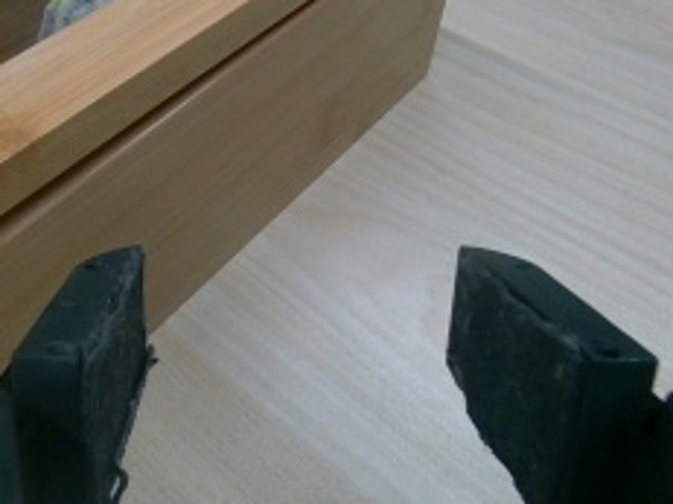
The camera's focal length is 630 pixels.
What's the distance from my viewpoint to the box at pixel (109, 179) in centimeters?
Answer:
13.4 centimeters.
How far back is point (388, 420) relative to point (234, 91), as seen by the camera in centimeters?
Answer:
2.5 centimeters.
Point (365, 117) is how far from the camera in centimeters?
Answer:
23.7 centimeters.
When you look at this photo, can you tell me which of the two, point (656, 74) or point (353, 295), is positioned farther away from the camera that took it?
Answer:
Point (656, 74).
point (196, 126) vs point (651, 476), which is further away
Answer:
Point (196, 126).
